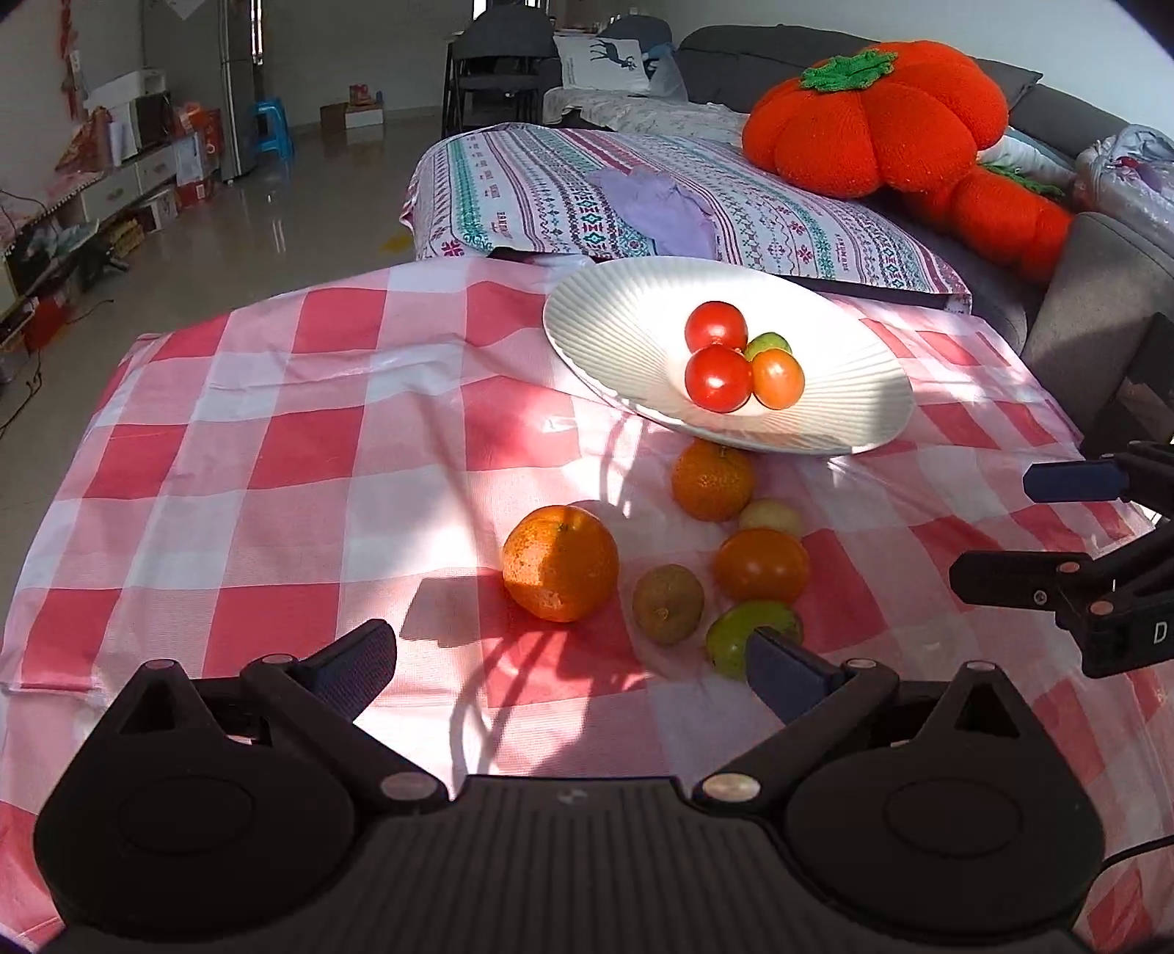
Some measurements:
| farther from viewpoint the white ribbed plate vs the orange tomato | The white ribbed plate |
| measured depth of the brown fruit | 19 cm |
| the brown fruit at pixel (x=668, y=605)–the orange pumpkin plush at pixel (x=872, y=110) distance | 59 cm |
